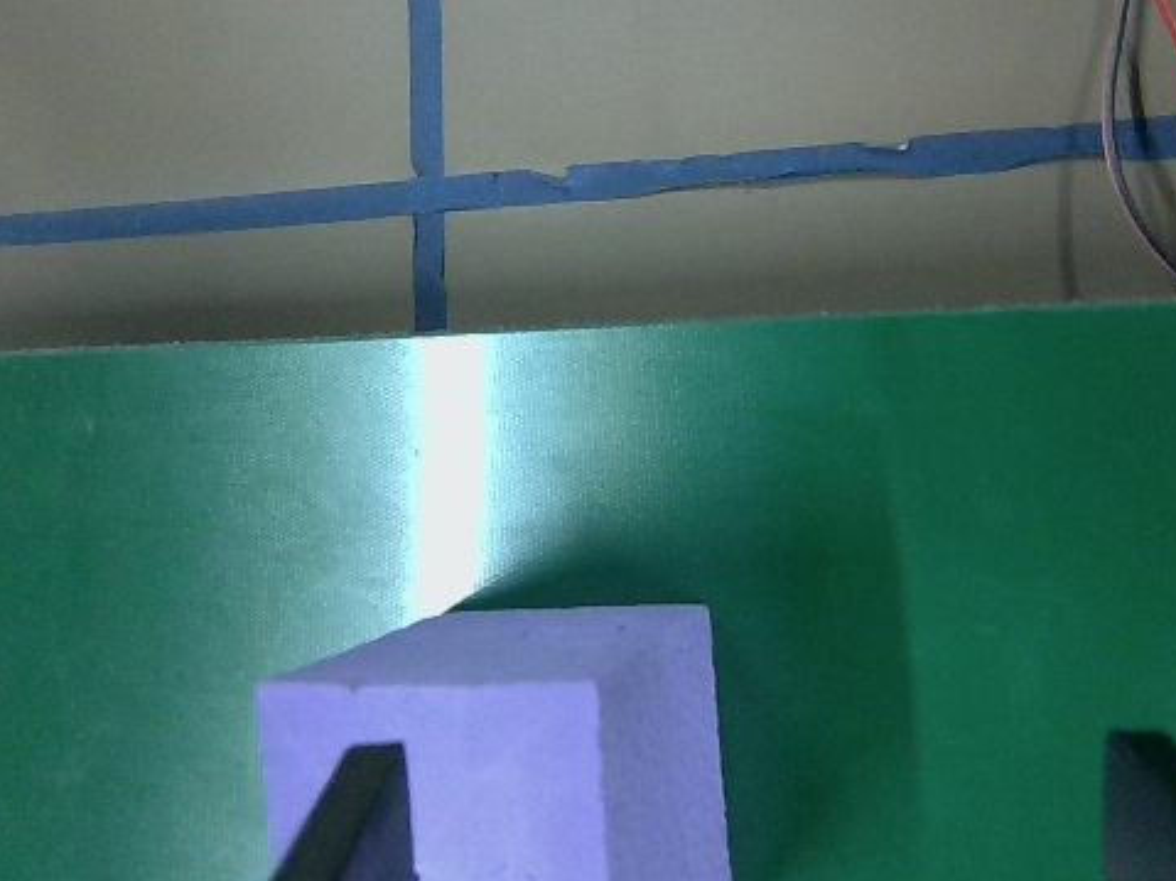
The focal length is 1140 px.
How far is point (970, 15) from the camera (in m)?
0.272
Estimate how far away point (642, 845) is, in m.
0.181
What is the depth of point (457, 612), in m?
0.235
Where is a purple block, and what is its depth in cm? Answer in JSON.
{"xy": [504, 766], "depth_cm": 17.5}
